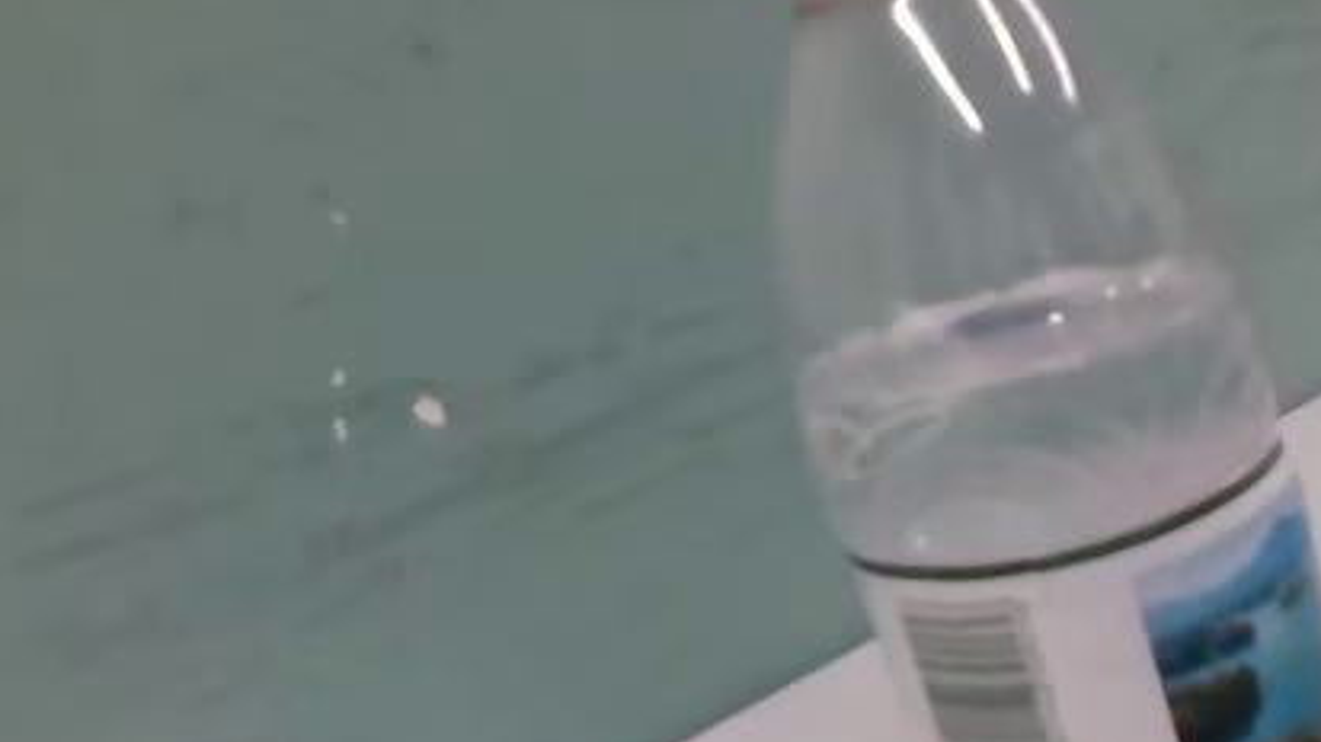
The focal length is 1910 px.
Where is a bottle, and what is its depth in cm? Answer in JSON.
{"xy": [1037, 401], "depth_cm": 25.5}
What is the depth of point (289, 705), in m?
0.526
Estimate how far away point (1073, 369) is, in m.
0.254
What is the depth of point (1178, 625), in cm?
25.9
